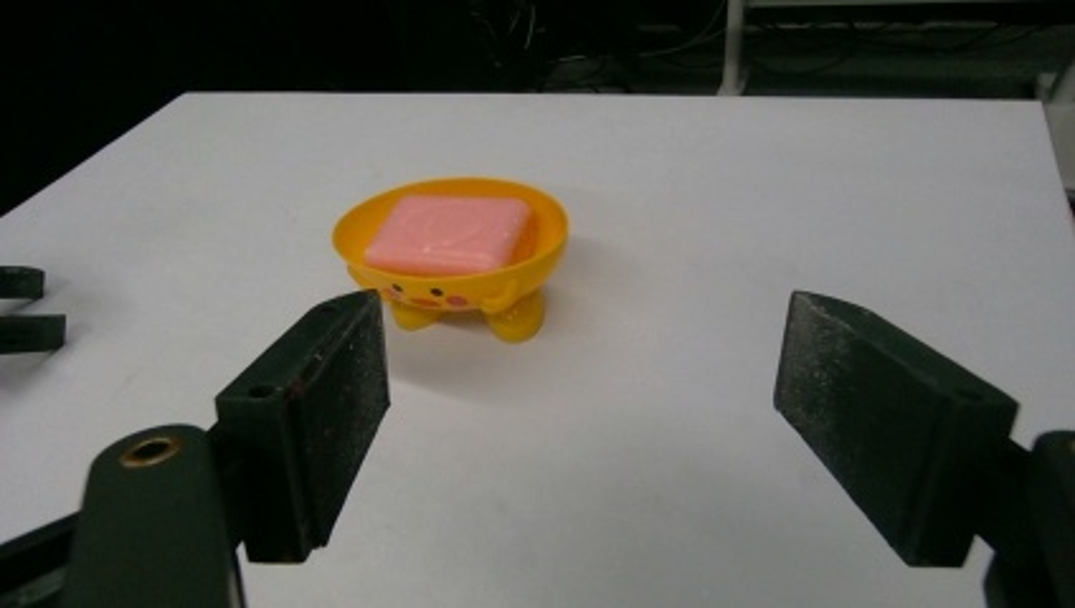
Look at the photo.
[request] How long is the pink soap bar near column 444, row 234 physically in centimetres? Round it. Use a full sentence.
[reply] The longest side of the pink soap bar near column 444, row 234 is approximately 7 cm.
[request] How much distance separates the camera from the pink soap bar near column 444, row 234 in centimetres? Round it. Use a full sentence.
[reply] The pink soap bar near column 444, row 234 has a depth from the camera of 27 cm.
[request] How far would I have to move to get from the orange soap dish near column 498, row 292 to the pink soap bar near column 444, row 234 in a straight line in centimetres? Round it. Use a full sentence.
[reply] The orange soap dish near column 498, row 292 and the pink soap bar near column 444, row 234 sit about 4 cm from each other.
[request] Guess how far the orange soap dish near column 498, row 292 is from the lens. In centimetres, please. Round it. Use a full sentence.
[reply] The orange soap dish near column 498, row 292 is at a depth of 25 cm.
